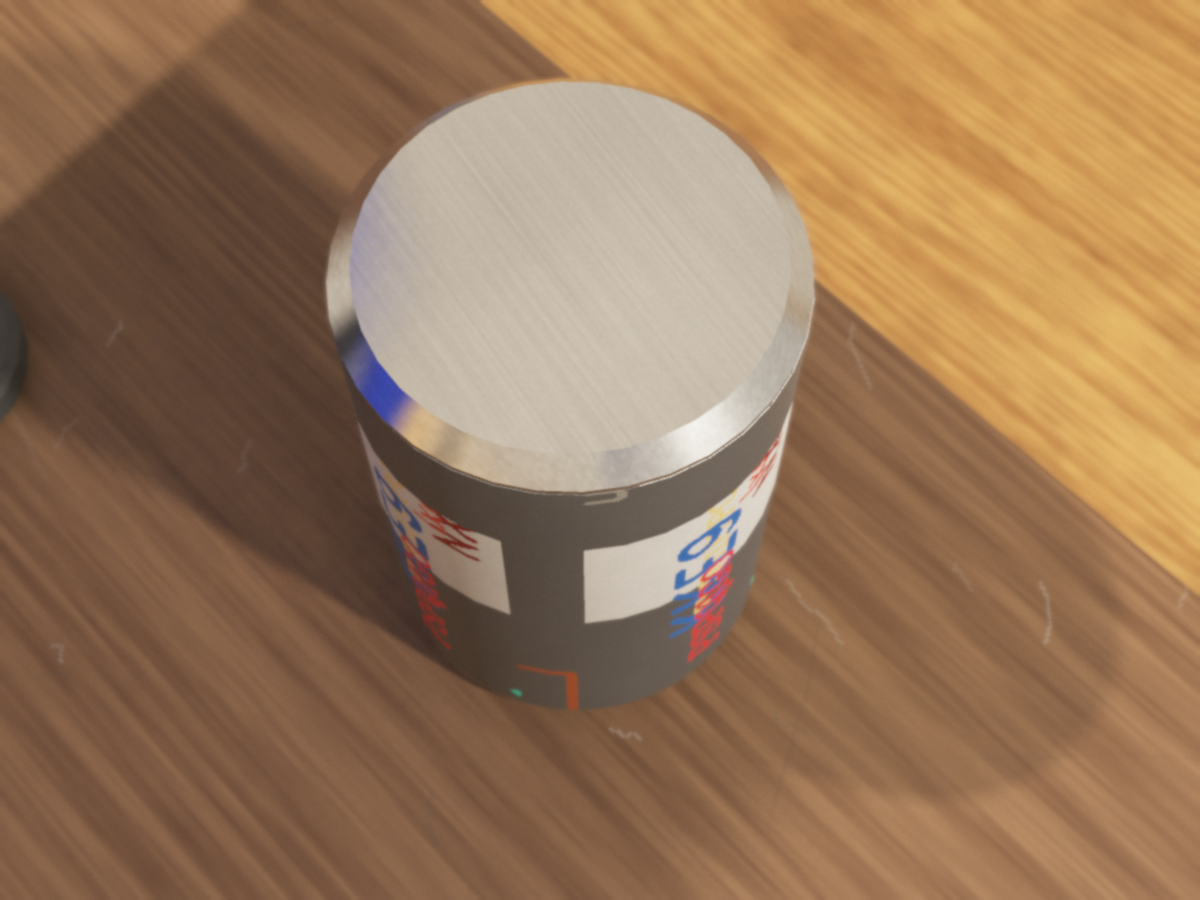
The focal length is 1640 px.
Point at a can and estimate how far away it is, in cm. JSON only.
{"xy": [573, 378], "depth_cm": 23.5}
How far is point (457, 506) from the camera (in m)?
0.246
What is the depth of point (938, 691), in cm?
32.9
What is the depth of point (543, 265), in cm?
24.4
